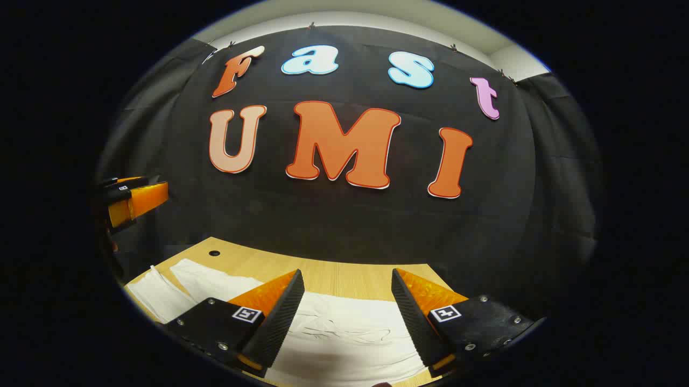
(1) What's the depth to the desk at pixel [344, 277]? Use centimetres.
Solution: 60.0 centimetres
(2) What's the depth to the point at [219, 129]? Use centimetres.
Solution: 54.2 centimetres
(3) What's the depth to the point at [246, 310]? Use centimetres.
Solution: 6.5 centimetres
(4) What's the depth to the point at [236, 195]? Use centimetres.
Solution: 62.3 centimetres
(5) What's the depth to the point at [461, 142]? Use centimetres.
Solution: 58.5 centimetres
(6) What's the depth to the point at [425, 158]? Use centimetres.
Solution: 60.6 centimetres
